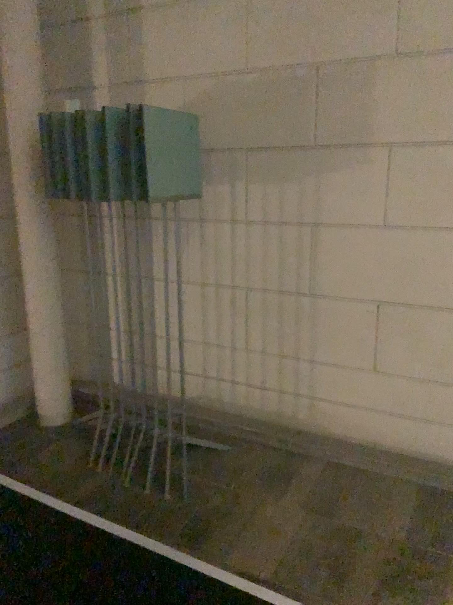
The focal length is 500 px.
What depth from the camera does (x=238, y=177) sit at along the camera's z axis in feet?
9.50

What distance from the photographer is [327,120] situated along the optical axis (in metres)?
2.59

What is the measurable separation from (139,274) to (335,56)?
1736 millimetres

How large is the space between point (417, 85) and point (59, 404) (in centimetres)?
266

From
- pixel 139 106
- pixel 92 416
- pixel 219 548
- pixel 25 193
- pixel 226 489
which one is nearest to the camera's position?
pixel 219 548

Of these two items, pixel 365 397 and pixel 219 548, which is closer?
pixel 219 548

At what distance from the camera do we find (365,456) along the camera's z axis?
271 centimetres

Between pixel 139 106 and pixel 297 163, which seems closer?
pixel 139 106

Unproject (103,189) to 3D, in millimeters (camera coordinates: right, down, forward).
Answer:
(-566, -495, 2332)

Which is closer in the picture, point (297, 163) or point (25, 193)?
point (297, 163)

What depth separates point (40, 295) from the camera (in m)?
2.99

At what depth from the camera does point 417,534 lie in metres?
2.17

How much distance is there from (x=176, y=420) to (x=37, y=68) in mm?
2194

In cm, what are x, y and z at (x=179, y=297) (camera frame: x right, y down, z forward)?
(-30, 1, 322)

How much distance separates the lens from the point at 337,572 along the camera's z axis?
77.6 inches

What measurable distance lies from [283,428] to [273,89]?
6.34 ft

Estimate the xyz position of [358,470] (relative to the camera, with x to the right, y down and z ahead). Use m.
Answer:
(0.70, 0.91, 2.62)

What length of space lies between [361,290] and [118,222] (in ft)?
5.31

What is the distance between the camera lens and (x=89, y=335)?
3658mm

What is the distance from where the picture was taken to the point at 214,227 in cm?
303

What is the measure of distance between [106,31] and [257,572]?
3035mm

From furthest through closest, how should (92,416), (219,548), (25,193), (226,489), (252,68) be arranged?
(92,416) > (25,193) > (252,68) > (226,489) > (219,548)

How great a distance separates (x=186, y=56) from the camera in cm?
288
